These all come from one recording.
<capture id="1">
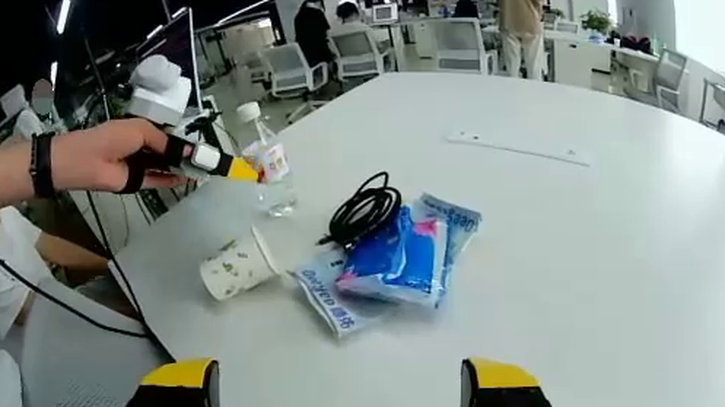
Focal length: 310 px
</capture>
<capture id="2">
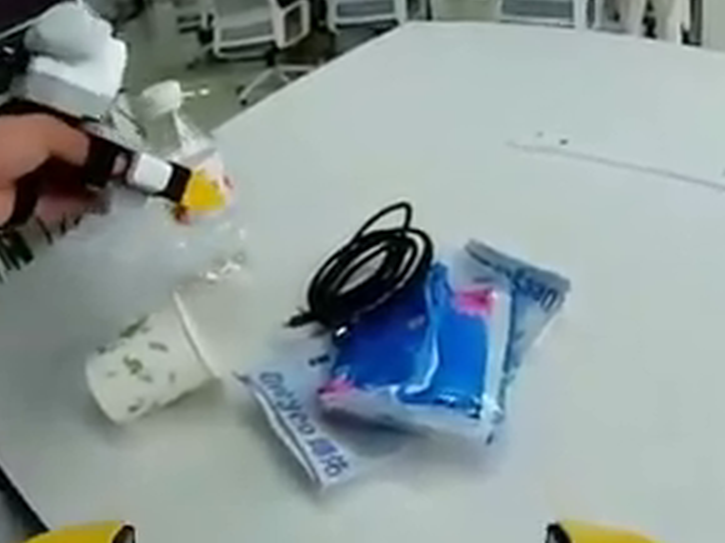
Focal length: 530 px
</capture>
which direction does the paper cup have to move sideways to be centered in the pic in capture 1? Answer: right
